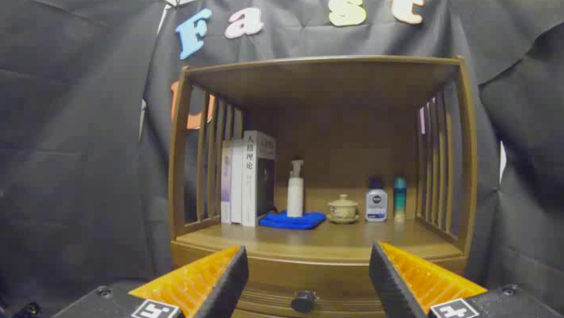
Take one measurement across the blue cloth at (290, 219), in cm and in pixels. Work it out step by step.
Actual span ~ 14.8 cm
Edge pixels: (263, 218), (322, 221)
Apparent span = sqrt((322 - 263)**2 + (221 - 218)**2) = 59 px
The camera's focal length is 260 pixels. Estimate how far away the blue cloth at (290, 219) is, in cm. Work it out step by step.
Depth = focal length * actual span / apparent span = 260 * 14.8 / 59 = 65.2 cm
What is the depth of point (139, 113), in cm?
114.3
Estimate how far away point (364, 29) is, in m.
1.130
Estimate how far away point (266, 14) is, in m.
1.220
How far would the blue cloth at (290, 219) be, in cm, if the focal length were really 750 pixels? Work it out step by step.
Depth = focal length * actual span / apparent span = 750 * 14.8 / 59 = 188.1 cm
